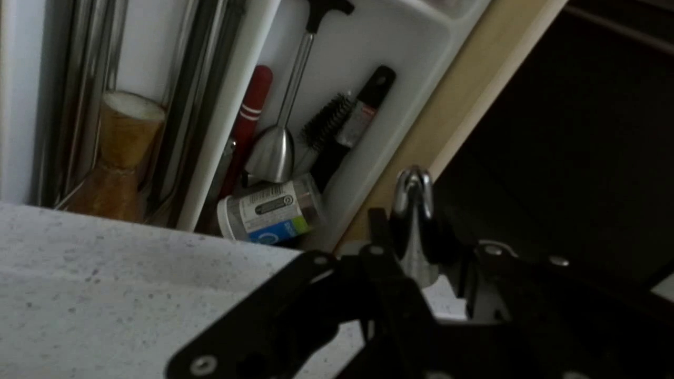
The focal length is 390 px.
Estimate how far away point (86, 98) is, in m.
0.260
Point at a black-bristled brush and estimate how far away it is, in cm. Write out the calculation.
Position in the image: (319, 132)
Opposite edges: (308, 122), (330, 140)
Apparent span = sqrt((330 - 308)**2 + (140 - 122)**2) = 28 px
Actual span ~ 2.3 cm
Depth = focal length * actual span / apparent span = 390 * 2.3 / 28 = 32.0 cm
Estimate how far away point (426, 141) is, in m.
0.277
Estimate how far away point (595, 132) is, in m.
0.449
